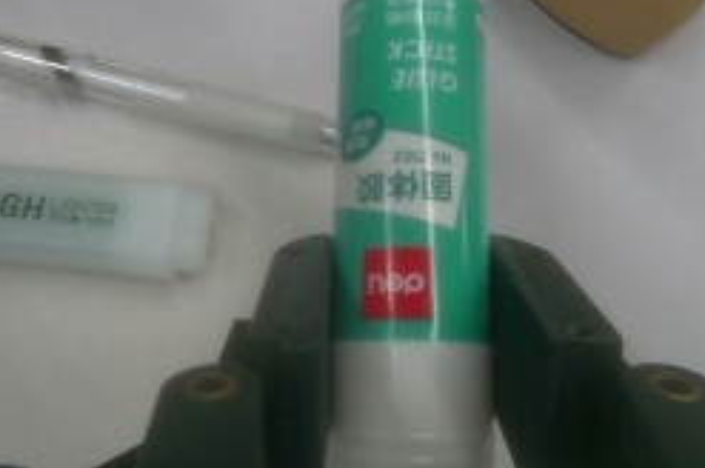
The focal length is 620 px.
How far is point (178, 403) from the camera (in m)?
0.062
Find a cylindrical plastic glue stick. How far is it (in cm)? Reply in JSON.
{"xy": [409, 443], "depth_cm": 7.1}
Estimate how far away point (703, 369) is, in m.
0.167
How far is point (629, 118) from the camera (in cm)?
19.4
